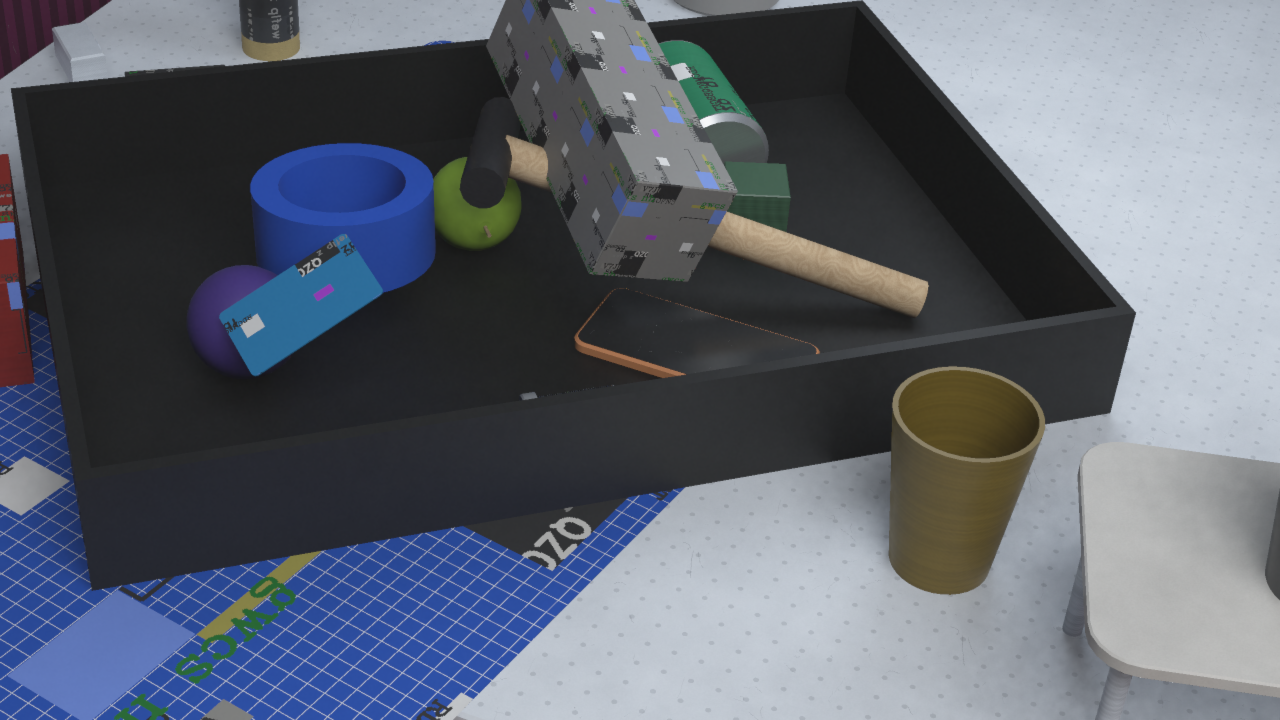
In this image, the depth of pixel (745, 90) is roughly 1.47 m.
Of the card seen at (300, 304) and the block seen at (79, 53), the one sitting further away is the block.
Looking through the camera, the cup seen at (953, 491) is about 1.02 m away.
The distance between the camera and the hammer seen at (731, 236) comes out to 1.24 m.
Pixel (682, 158) lies at roughly 1.16 m from the camera.
